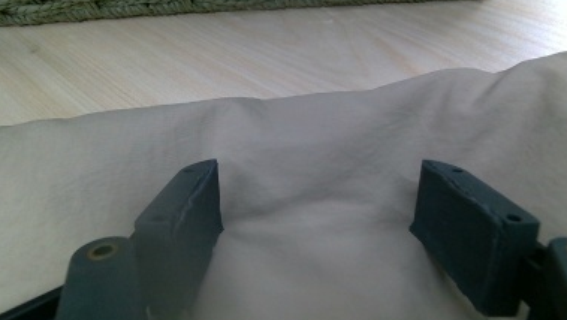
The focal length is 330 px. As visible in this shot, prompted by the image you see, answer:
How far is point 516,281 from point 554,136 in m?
0.10

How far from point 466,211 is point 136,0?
178mm

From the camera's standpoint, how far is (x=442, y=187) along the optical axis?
8.2 centimetres

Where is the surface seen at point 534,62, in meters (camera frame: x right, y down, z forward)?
(0.118, -0.046, 0.149)

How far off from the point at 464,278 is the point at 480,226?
0.045ft

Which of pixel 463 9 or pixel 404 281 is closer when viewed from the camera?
pixel 404 281

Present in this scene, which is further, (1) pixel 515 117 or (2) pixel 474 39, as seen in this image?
(2) pixel 474 39

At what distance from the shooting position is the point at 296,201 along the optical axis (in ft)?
0.30

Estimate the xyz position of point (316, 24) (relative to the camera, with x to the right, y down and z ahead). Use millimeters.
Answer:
(17, -71, 171)

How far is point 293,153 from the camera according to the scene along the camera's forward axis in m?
0.10

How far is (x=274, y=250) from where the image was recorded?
82 mm

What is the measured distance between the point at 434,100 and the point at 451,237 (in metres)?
0.07

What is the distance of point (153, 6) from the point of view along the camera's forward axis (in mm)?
172

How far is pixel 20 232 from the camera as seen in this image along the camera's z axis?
4.79 inches

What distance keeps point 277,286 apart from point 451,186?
0.05m

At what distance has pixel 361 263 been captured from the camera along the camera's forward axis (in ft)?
0.27

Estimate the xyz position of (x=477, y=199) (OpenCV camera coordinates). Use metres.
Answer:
(0.044, 0.009, 0.072)

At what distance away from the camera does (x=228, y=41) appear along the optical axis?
0.549 feet

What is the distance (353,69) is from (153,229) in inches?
4.89

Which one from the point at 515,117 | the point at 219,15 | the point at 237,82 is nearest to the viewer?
the point at 515,117

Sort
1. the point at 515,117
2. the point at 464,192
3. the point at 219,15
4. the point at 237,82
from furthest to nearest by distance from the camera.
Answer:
the point at 219,15 > the point at 237,82 > the point at 515,117 > the point at 464,192

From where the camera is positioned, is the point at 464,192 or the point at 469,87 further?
the point at 469,87

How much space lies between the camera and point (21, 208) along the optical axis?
126 millimetres
